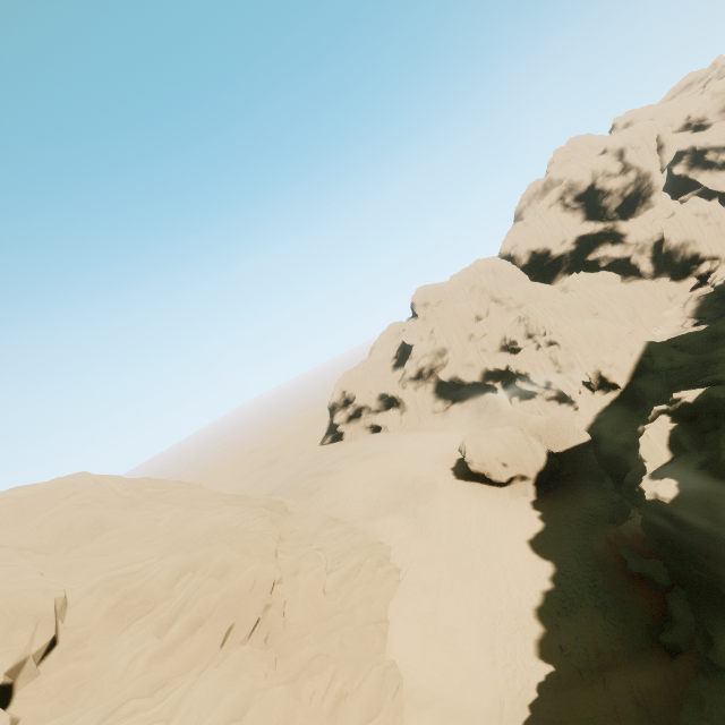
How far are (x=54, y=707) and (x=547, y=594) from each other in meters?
27.2

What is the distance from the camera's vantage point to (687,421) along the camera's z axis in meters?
18.7

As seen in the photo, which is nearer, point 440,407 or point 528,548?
point 528,548

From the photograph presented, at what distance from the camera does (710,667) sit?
46.2 feet

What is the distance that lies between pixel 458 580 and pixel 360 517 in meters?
14.1

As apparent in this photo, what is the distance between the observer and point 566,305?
67250 millimetres

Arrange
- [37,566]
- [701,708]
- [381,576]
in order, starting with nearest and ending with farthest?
[701,708] → [37,566] → [381,576]

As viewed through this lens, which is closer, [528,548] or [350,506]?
[528,548]

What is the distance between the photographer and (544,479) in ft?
123

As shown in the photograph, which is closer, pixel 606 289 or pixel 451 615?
pixel 451 615

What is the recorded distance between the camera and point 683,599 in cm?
1934

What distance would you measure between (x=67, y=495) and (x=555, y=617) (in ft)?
105

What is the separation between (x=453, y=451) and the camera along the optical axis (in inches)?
2039

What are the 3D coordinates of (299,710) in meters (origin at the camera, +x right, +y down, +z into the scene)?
(-1.76, 9.75, 10.15)

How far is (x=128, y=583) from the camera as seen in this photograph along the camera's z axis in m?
16.6

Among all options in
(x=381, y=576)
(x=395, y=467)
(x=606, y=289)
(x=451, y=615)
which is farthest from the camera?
(x=606, y=289)

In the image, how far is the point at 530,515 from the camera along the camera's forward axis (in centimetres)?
3350

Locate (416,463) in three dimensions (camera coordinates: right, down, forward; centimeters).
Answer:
(742, 1398, 4997)

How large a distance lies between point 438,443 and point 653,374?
32.7 m

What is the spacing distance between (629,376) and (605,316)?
4195 centimetres

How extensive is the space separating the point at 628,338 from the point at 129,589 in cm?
6718

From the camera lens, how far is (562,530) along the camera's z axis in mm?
30656

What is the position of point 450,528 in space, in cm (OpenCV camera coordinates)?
(828, 1565, 3419)
